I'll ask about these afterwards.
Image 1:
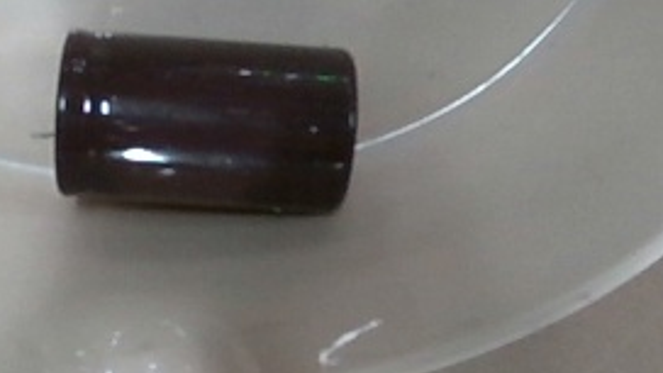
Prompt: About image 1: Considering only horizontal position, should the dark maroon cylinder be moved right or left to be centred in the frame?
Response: Right.

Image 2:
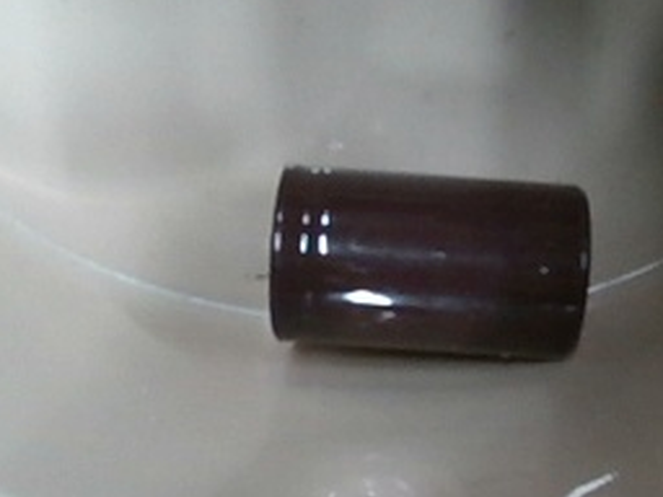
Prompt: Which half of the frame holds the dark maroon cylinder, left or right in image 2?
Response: Right.

